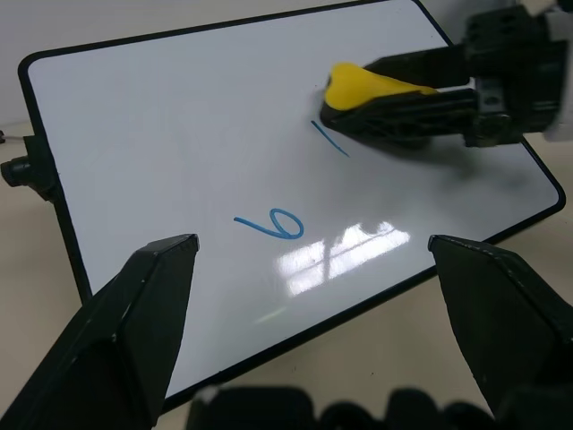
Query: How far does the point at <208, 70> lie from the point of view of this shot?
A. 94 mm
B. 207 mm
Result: B
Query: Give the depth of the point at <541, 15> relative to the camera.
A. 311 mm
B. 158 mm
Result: B
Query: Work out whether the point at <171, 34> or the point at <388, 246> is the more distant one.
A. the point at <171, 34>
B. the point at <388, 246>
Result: A
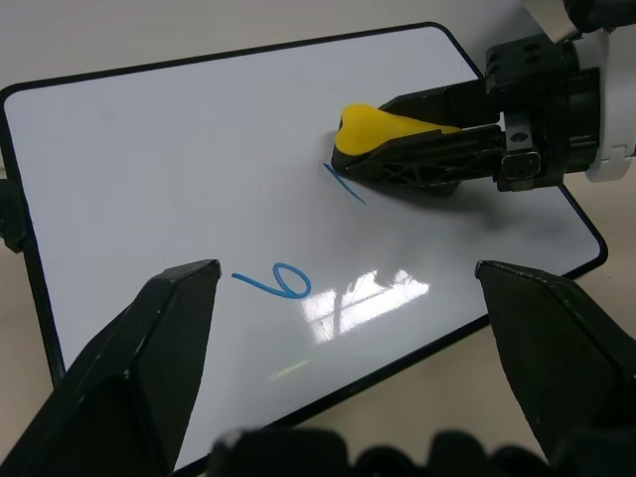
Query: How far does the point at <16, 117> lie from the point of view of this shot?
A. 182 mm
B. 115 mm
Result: A
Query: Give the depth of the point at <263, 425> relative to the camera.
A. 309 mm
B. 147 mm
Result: B
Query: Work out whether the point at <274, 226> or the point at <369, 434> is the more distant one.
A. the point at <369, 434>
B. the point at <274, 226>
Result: B
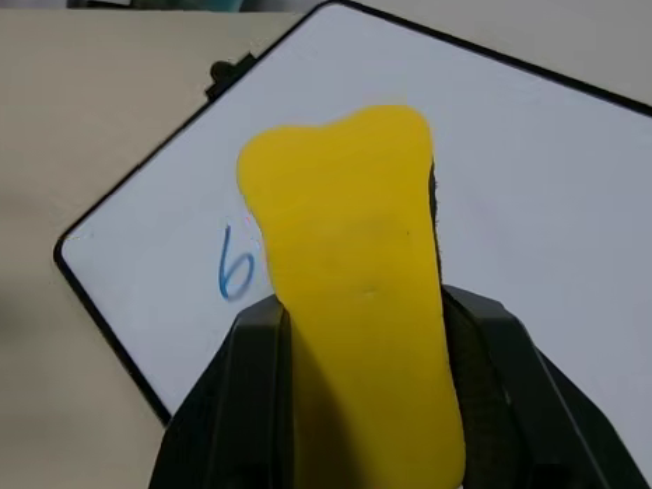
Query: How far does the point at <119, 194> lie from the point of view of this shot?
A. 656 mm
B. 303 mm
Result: B
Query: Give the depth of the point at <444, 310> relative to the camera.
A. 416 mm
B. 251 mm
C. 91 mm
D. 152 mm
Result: C
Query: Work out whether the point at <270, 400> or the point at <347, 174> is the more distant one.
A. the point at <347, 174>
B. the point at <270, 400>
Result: A
